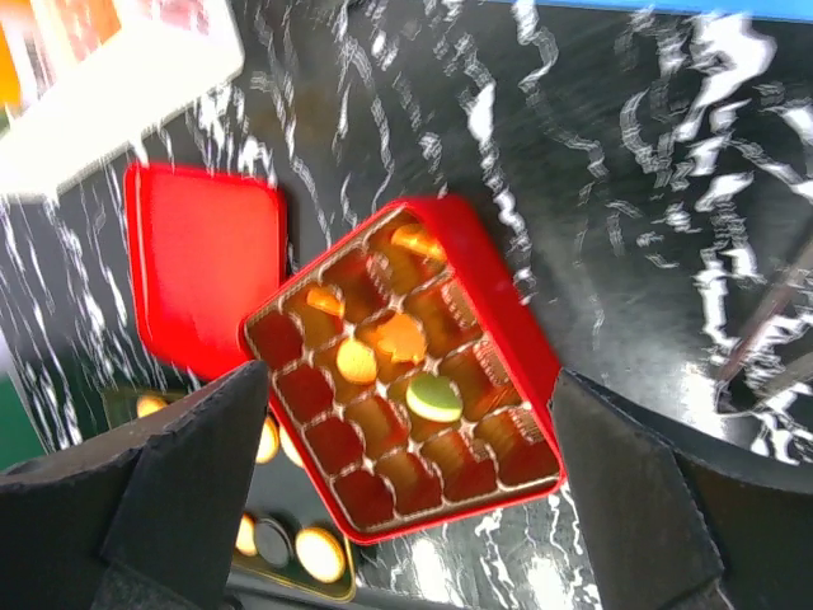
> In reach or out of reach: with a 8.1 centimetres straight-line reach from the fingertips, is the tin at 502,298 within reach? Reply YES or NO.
NO
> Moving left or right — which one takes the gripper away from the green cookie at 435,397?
left
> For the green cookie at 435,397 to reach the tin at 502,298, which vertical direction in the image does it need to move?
up
